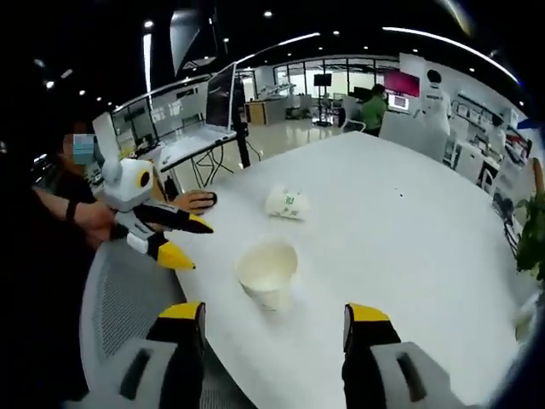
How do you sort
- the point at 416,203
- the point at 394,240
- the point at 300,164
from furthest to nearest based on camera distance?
1. the point at 300,164
2. the point at 416,203
3. the point at 394,240

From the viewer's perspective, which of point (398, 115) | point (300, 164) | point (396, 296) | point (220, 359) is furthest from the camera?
point (398, 115)

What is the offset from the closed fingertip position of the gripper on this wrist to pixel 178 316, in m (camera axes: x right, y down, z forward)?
(-0.065, -0.001, -0.049)

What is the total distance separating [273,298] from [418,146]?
3.551ft

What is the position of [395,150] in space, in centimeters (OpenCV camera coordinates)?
(64.1, -36.3, 73.3)

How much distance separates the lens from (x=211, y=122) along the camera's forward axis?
63.3 cm

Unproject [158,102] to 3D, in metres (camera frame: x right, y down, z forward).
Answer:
(-3.581, -3.634, 3.825)

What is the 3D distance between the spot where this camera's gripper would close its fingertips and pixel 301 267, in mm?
196

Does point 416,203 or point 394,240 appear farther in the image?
point 416,203

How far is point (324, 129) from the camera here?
353.3 cm

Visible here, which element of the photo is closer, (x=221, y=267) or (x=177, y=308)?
(x=177, y=308)

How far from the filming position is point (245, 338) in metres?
0.225

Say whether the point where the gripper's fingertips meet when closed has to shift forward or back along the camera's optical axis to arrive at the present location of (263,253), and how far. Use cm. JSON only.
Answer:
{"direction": "forward", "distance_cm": 9.8}

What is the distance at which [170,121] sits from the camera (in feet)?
14.190

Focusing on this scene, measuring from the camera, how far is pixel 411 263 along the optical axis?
0.277m

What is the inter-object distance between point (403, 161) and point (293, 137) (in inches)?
112.19

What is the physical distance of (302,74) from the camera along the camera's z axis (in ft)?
13.171

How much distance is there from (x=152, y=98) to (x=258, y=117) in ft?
11.676

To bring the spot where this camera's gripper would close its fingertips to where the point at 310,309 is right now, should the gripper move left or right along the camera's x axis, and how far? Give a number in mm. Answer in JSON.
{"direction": "right", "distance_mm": 46}

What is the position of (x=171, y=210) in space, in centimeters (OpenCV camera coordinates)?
(-17.2, -1.5, 26.7)

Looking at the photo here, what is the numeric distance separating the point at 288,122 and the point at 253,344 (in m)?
4.969

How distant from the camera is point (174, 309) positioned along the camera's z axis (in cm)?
8.5

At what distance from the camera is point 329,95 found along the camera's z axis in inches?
149.74

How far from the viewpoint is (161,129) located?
429.0cm

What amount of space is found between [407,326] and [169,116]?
249.22 inches

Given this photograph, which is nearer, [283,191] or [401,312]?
[401,312]

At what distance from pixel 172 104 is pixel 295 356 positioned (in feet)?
20.746
